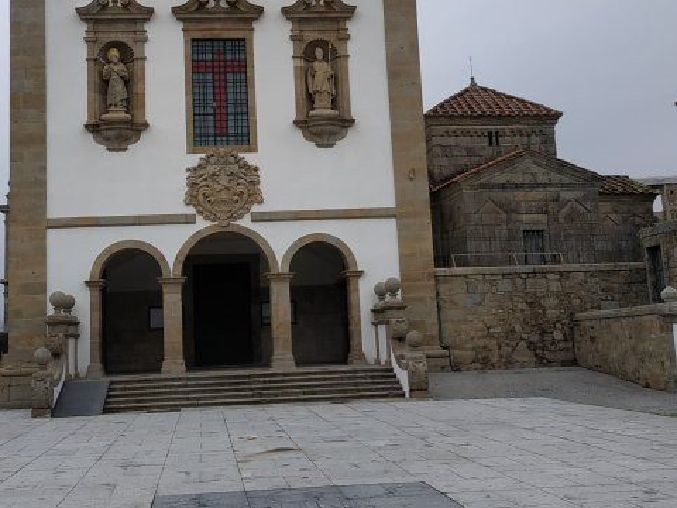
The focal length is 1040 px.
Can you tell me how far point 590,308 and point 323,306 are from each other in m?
5.73

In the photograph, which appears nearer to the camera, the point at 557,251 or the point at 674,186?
the point at 557,251

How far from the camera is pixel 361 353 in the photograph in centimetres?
2025

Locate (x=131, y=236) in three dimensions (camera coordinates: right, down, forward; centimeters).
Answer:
(-398, -34, 1984)

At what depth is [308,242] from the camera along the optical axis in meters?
20.4

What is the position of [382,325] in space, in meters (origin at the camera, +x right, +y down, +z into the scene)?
(0.83, 1.33, 19.92)

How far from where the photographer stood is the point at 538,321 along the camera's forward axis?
880 inches

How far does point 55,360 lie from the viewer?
58.2 ft

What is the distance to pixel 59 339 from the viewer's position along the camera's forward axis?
1792 cm

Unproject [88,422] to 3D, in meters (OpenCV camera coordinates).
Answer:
(-3.70, 2.47, 15.49)

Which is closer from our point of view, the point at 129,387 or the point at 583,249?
the point at 129,387

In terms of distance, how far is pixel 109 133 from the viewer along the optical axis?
1974 cm

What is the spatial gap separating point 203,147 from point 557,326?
8448mm

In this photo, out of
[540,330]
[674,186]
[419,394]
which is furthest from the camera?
[674,186]

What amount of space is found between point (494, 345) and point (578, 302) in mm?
2120

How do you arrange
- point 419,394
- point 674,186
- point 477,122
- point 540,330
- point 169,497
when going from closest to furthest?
point 169,497 < point 419,394 < point 540,330 < point 477,122 < point 674,186

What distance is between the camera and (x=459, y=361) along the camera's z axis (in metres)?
21.8

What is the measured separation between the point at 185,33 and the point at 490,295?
835cm

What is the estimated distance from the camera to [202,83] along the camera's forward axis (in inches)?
807

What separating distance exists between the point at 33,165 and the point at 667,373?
39.3 ft

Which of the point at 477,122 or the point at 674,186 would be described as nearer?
the point at 477,122

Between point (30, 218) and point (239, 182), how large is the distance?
13.2 ft

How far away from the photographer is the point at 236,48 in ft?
67.9
